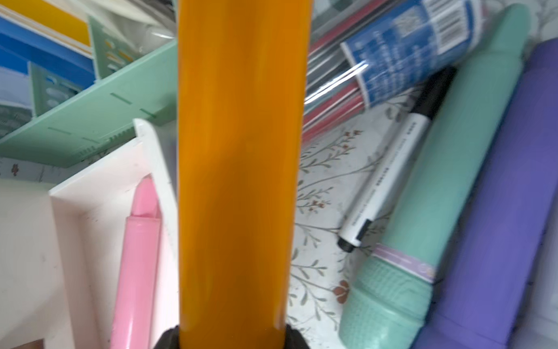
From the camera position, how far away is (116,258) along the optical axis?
0.880ft

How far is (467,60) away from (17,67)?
1.317ft

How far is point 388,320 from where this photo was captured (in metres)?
0.18

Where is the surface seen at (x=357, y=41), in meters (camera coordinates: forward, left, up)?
(0.186, -0.047, 0.078)

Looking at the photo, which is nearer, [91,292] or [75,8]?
[75,8]

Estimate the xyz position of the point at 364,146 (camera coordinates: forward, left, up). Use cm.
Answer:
(23.9, -6.7, 2.1)

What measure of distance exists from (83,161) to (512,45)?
410mm

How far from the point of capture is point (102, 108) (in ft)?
0.75

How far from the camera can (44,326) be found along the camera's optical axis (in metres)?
0.17

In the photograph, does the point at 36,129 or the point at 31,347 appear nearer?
the point at 31,347

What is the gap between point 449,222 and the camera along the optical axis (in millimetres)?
192

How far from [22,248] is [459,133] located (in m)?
0.32

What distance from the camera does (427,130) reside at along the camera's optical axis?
0.22 metres

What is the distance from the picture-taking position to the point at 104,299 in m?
0.27

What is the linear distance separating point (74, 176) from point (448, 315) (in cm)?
29.6

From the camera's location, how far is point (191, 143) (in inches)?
2.54

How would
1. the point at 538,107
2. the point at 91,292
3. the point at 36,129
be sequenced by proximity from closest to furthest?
1. the point at 538,107
2. the point at 36,129
3. the point at 91,292

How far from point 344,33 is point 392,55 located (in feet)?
0.11

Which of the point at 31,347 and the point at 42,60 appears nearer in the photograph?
the point at 31,347

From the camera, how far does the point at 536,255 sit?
190mm

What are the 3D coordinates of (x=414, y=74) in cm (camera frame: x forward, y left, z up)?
(19.6, -8.4, 5.9)

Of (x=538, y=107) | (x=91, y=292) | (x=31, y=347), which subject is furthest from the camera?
(x=91, y=292)

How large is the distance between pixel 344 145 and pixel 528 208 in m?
0.12
